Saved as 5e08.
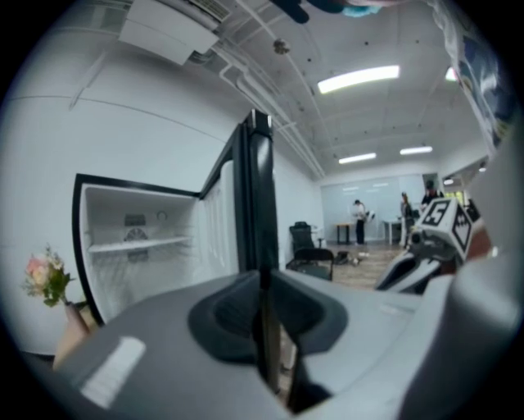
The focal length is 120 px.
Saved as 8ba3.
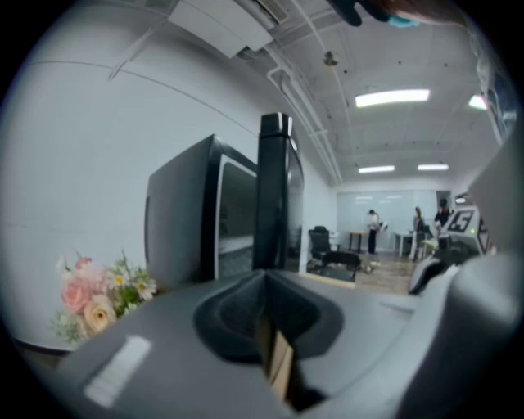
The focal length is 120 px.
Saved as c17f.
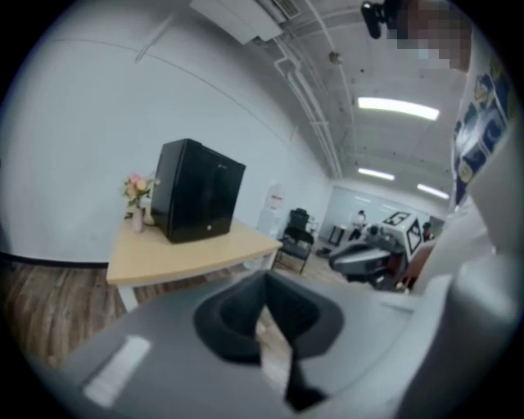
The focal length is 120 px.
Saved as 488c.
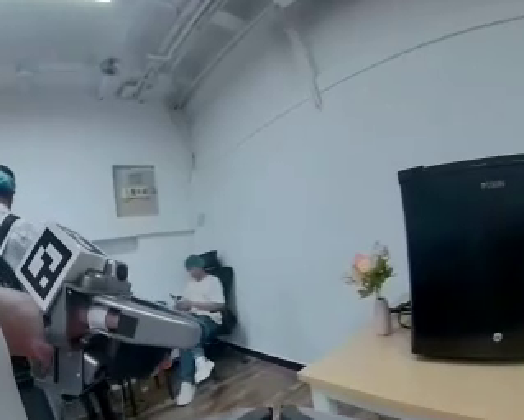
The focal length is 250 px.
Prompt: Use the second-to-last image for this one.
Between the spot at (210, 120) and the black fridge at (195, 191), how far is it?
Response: 3.7 feet

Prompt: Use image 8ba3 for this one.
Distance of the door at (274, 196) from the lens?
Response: 0.4 feet

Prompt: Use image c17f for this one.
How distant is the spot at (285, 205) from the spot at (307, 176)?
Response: 4.0 feet

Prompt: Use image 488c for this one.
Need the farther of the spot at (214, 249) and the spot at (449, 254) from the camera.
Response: The spot at (214, 249)

